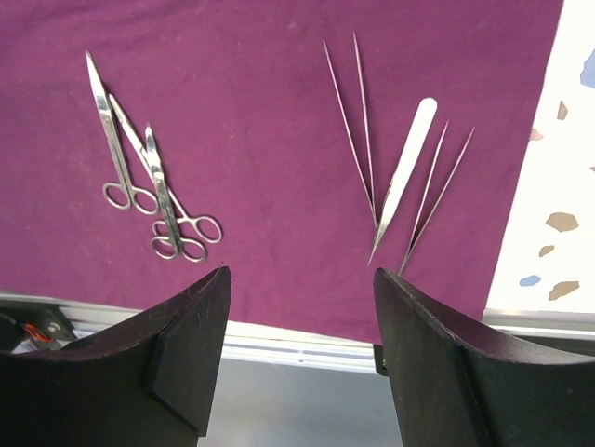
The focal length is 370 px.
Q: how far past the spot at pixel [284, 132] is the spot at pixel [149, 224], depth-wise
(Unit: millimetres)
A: 87 mm
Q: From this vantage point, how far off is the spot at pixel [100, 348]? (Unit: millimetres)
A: 67 mm
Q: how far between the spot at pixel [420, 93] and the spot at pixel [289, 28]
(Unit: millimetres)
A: 85 mm
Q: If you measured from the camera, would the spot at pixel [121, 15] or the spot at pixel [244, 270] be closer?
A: the spot at pixel [121, 15]
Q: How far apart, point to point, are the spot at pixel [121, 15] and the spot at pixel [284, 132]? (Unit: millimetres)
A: 124 mm
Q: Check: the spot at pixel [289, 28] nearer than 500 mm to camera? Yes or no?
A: yes
